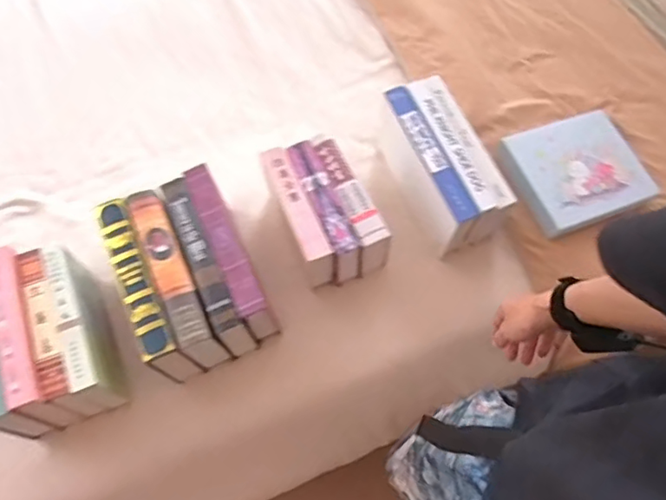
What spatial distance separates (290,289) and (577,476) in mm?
734

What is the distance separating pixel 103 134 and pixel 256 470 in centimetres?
74.1

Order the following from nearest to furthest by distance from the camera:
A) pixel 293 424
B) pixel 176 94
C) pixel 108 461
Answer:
1. pixel 108 461
2. pixel 293 424
3. pixel 176 94

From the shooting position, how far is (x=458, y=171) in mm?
914

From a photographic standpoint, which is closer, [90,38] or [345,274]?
[345,274]

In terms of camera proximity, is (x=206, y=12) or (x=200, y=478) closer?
(x=200, y=478)

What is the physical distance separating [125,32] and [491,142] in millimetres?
833

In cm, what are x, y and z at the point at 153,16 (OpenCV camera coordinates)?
(-40.6, -52.7, 126.6)

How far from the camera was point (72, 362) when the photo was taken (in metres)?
0.803

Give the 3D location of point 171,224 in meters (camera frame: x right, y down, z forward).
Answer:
(-0.255, -0.040, 0.886)

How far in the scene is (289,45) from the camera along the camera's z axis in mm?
1221

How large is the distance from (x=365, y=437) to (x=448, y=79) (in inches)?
28.57

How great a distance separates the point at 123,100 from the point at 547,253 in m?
0.911

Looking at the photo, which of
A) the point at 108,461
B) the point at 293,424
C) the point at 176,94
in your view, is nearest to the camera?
the point at 108,461

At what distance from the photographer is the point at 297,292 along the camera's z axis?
1.019 meters

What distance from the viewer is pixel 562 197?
1.000 m

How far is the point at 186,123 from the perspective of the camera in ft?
3.809

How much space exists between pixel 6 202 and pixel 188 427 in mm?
564

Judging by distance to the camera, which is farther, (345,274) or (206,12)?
(206,12)

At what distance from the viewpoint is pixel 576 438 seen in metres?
0.340

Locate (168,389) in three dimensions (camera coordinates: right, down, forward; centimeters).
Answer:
(-27.7, 23.4, 94.5)

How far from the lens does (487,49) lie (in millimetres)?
1200

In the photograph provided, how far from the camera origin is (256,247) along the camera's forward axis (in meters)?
1.047
